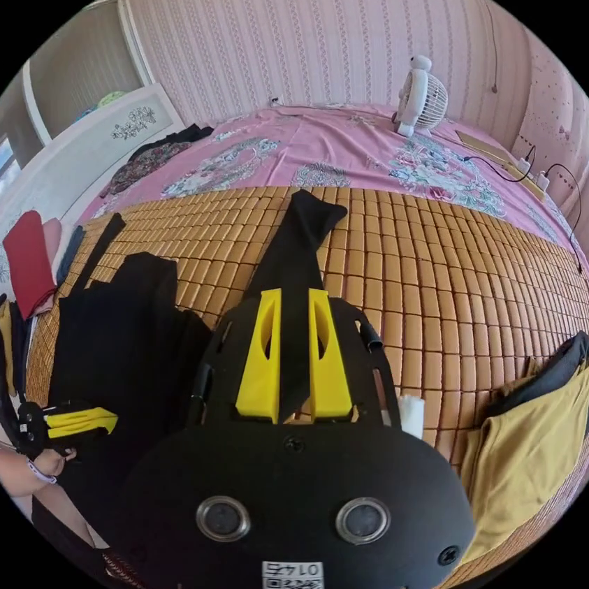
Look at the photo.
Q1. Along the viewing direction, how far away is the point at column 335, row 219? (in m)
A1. Its depth is about 0.305 m.

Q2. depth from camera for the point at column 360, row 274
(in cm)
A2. The camera is 25.9 cm from the point at column 360, row 274.

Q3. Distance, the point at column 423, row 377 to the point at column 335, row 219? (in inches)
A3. Estimated: 10.3 in.

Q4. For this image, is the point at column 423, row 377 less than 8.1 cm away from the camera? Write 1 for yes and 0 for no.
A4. 0

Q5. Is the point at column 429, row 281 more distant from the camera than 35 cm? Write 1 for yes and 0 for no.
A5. 0

